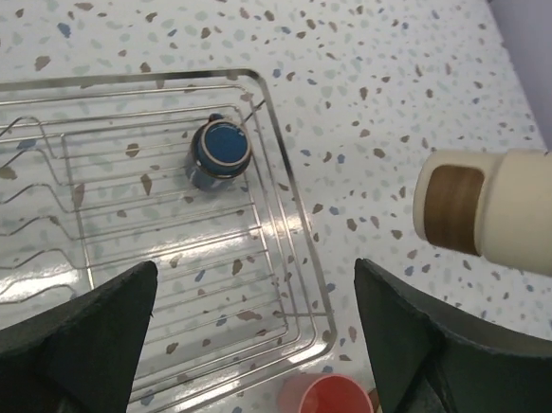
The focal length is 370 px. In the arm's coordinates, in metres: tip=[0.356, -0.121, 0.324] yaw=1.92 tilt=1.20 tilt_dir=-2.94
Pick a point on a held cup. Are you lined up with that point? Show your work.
Held cup: at (498, 210)
Going straight down, the gripper lands at: (167, 305)
Error right in the image ~ 0.143 m
Error up in the image ~ 0.038 m
Image right, in the arm's axes = (cos(yaw), sin(yaw)) = (cos(1.92), sin(1.92)) = (-0.342, 0.940)
Image up, in the arm's axes = (-sin(yaw), cos(yaw)) = (-0.940, -0.342)
Move = error right * image right + error up * image up = 0.143 * (-0.342, 0.940) + 0.038 * (-0.940, -0.342) = (-0.085, 0.121) m
New position = tip + move = (0.356, -0.121) + (-0.085, 0.121) = (0.271, 0.000) m
Distance to move = sqrt((-0.085)**2 + 0.121**2) = 0.148 m
Lined up (within 0.02 m)? 0.148 >= 0.02, so no
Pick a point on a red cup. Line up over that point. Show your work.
Red cup: at (335, 402)
Going straight down, the gripper lands at: (167, 305)
Error right in the image ~ 0.179 m
Error up in the image ~ -0.100 m
Image right, in the arm's axes = (cos(yaw), sin(yaw)) = (cos(1.92), sin(1.92)) = (-0.342, 0.940)
Image up, in the arm's axes = (-sin(yaw), cos(yaw)) = (-0.940, -0.342)
Move = error right * image right + error up * image up = 0.179 * (-0.342, 0.940) + (-0.100) * (-0.940, -0.342) = (0.033, 0.202) m
New position = tip + move = (0.356, -0.121) + (0.033, 0.202) = (0.389, 0.081) m
Distance to move = sqrt(0.033**2 + 0.202**2) = 0.205 m
Lined up to begin with (within 0.02 m)? 0.205 >= 0.02, so no
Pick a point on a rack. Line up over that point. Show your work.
Rack: at (290, 201)
Going straight down, the gripper lands at: (167, 305)
Error right in the image ~ 0.147 m
Error up in the image ~ 0.139 m
Image right, in the arm's axes = (cos(yaw), sin(yaw)) = (cos(1.92), sin(1.92)) = (-0.342, 0.940)
Image up, in the arm's axes = (-sin(yaw), cos(yaw)) = (-0.940, -0.342)
Move = error right * image right + error up * image up = 0.147 * (-0.342, 0.940) + 0.139 * (-0.940, -0.342) = (-0.181, 0.091) m
New position = tip + move = (0.356, -0.121) + (-0.181, 0.091) = (0.175, -0.030) m
Distance to move = sqrt((-0.181)**2 + 0.091**2) = 0.203 m
Lined up to begin with (within 0.02 m)? 0.203 >= 0.02, so no
